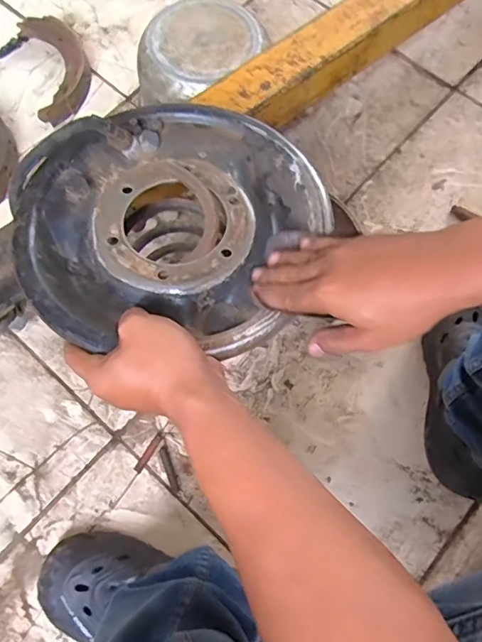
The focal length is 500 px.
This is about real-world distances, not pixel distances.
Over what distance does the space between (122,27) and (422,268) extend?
0.824 metres

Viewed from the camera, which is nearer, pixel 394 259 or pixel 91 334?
pixel 394 259

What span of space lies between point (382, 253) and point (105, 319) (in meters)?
0.220

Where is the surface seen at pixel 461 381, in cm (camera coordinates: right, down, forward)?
(24.5, 6.7, 55.7)

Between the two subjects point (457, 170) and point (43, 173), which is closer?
point (43, 173)

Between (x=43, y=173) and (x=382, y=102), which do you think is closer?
(x=43, y=173)

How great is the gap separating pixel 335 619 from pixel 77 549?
442 millimetres

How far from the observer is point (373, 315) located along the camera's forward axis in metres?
0.322

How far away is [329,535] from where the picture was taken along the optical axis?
0.864 feet

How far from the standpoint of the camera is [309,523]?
0.878ft

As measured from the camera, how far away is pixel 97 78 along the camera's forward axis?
2.800ft

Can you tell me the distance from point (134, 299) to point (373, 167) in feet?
1.813

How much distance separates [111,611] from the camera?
1.390 feet

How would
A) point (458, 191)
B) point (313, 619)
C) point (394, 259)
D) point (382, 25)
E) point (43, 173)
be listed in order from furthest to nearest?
point (458, 191) → point (382, 25) → point (43, 173) → point (394, 259) → point (313, 619)

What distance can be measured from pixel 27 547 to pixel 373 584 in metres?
0.533

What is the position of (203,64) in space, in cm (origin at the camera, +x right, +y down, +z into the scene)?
(-5.4, -36.7, 71.9)

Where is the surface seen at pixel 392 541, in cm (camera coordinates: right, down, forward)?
(18.9, 27.5, 62.5)

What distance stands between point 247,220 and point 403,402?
15.53 inches

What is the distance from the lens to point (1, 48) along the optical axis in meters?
0.866

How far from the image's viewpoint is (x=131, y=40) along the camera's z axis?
886mm

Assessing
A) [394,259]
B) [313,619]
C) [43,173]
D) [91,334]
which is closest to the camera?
[313,619]

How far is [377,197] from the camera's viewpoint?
80.0 centimetres

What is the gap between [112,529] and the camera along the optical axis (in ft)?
2.080
